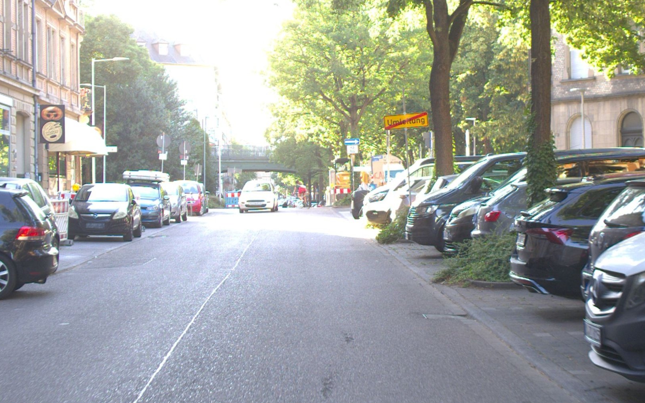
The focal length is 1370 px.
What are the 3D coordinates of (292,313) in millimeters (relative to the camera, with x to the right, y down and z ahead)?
(-336, 1240, 15224)

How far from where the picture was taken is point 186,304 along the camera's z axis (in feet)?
53.3

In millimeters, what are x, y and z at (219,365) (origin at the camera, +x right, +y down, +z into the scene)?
(-838, 1324, 11149)

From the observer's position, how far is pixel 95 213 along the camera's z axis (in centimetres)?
3433

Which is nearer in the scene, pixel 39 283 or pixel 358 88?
pixel 39 283

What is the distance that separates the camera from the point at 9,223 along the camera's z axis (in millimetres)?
17599

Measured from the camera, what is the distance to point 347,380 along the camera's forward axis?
10261mm

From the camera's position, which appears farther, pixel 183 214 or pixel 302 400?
pixel 183 214

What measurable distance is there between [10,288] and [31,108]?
99.3 ft

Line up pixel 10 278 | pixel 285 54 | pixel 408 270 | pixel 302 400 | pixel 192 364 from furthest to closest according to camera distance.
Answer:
pixel 285 54 > pixel 408 270 > pixel 10 278 > pixel 192 364 > pixel 302 400

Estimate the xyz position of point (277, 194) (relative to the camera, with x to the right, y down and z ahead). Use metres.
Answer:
(-2.10, -0.32, 64.48)

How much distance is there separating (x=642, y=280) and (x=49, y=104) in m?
43.0

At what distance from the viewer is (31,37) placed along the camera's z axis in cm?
4714

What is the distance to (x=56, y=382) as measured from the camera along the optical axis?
33.5 ft

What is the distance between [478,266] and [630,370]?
10.6 metres

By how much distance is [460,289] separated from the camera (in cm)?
1829

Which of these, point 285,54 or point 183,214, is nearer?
point 183,214

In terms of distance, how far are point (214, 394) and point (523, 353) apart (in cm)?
348

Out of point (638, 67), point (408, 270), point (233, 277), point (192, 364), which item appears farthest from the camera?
point (638, 67)

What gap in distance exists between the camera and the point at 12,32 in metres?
43.7

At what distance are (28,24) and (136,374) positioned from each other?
37600 millimetres

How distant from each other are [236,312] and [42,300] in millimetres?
3500

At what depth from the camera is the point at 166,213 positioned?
44410 mm
